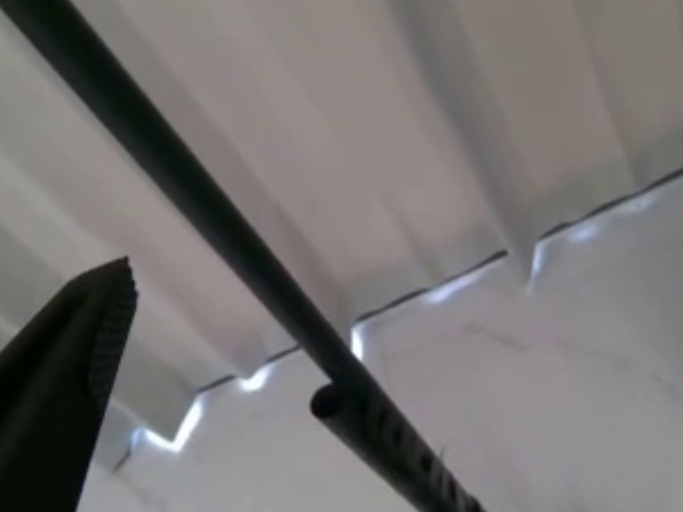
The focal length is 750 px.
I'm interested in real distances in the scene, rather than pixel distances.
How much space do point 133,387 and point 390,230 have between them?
0.58 m

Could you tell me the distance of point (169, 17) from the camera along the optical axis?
3.285 ft

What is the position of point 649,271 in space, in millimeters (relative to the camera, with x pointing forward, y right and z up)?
(1248, 528, -28)

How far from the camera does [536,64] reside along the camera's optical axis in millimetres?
1149

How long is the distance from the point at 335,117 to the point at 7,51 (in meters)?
0.46

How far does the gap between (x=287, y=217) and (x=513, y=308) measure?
43.7 cm

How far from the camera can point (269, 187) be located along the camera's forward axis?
1233mm

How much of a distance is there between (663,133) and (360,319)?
25.54 inches

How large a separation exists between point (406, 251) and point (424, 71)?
0.40m

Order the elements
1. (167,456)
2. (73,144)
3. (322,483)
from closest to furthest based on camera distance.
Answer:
(73,144)
(322,483)
(167,456)

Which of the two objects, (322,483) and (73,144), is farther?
(322,483)

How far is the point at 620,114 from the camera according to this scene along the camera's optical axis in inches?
48.91

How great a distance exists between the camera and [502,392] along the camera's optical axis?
123.7cm

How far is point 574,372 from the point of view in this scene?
119.9cm

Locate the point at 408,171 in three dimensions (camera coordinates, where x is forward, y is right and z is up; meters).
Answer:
(1.249, 0.114, 0.139)

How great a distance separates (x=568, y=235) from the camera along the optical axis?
1367mm

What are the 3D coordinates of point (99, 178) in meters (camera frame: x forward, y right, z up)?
(1.150, -0.370, 0.117)

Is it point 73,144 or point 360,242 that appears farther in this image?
point 360,242

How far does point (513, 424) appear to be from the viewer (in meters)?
1.19

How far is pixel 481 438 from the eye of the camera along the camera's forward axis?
1.20m

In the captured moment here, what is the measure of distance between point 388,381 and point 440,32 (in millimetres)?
626

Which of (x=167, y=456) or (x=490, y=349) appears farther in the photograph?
(x=167, y=456)

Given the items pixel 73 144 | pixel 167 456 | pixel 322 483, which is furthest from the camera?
pixel 167 456
